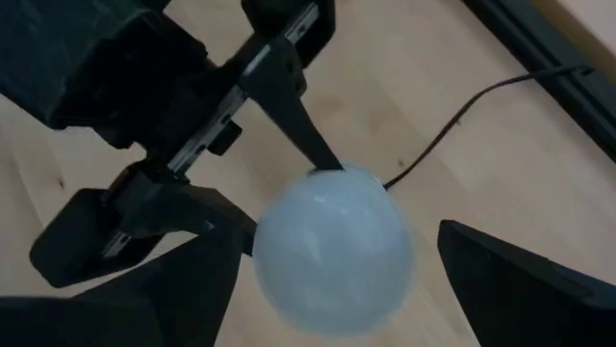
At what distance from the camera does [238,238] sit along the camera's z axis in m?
0.102

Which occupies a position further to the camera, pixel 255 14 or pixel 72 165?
pixel 72 165

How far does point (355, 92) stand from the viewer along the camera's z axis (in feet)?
1.086

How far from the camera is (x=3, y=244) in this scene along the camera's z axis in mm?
338

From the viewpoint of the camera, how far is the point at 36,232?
33.7 centimetres

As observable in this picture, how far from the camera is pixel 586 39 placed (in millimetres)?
315

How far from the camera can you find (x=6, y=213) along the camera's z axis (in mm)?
344

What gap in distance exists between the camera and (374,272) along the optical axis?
11.7 centimetres

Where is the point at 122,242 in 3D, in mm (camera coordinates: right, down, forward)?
(-94, 33, 155)

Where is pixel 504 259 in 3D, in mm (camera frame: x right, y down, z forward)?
(47, 20, 75)

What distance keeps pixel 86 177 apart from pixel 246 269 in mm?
208

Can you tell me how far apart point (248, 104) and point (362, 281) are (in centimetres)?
26.6

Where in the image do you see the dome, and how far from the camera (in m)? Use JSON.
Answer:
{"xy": [332, 246], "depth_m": 0.116}

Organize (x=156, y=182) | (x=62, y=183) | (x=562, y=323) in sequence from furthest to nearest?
(x=62, y=183)
(x=156, y=182)
(x=562, y=323)

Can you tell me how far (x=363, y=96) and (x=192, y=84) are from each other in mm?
216

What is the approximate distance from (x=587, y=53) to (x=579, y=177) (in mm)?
128

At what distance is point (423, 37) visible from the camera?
1.095 feet

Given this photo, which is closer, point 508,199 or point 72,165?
point 508,199
